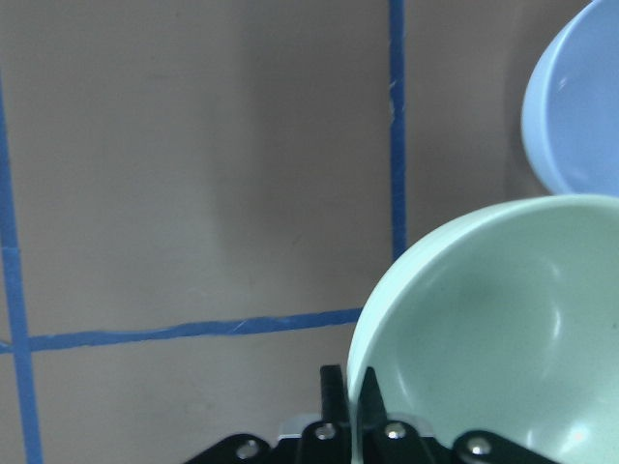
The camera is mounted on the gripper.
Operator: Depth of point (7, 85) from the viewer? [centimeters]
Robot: Looks like 25.6 centimeters.
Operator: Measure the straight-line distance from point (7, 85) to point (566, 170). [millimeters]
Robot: It's about 347 millimeters.
